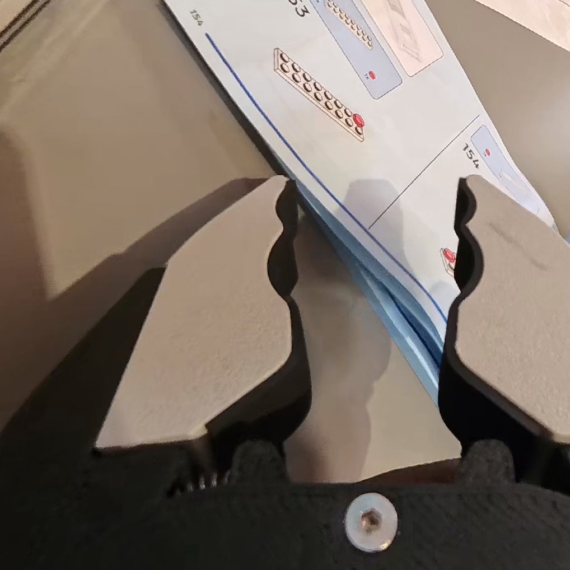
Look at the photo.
Along the camera's viewing axis, pixel <560, 44> is 27.4 cm out.
The distance between the camera and pixel <372, 202> comes out to 16.7 cm.
Between pixel <551, 356> and pixel <353, 315>, the one that lies farther from the camera is pixel <353, 315>.
The range from the camera to pixel <401, 130> is 18.0 cm.
The camera is separated from pixel <315, 428> by 15.2 cm.
Measured from the camera, pixel <305, 90> is 15.8 cm away.
